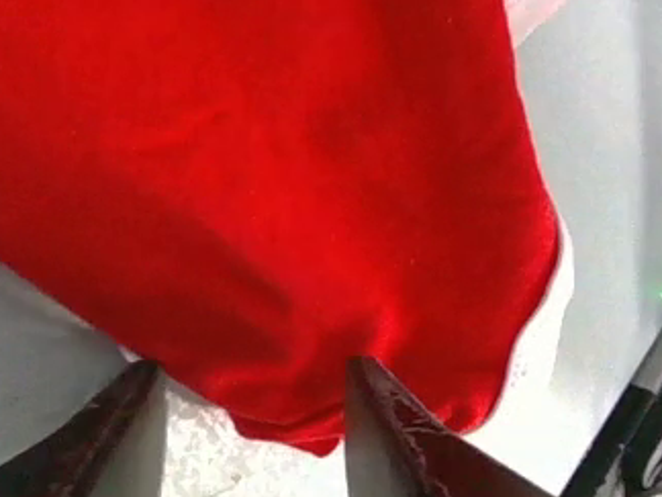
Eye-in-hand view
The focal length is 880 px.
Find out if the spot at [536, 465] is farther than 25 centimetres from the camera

yes

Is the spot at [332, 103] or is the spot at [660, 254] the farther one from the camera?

the spot at [660, 254]

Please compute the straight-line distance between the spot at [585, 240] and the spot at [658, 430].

around 16.6 centimetres

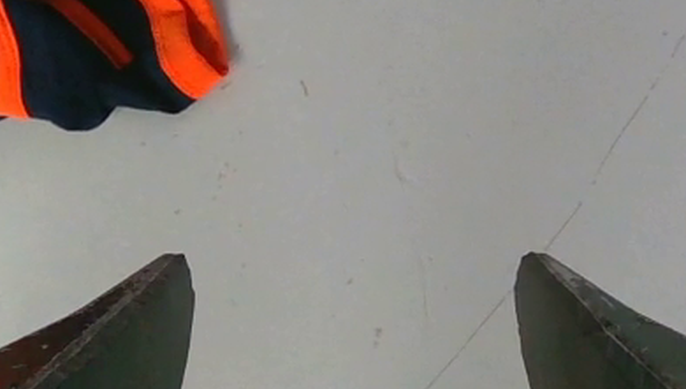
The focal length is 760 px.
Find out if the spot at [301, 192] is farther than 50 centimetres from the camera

no

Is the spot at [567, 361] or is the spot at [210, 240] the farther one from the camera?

the spot at [210, 240]

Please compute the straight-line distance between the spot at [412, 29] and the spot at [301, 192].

around 8.4 centimetres

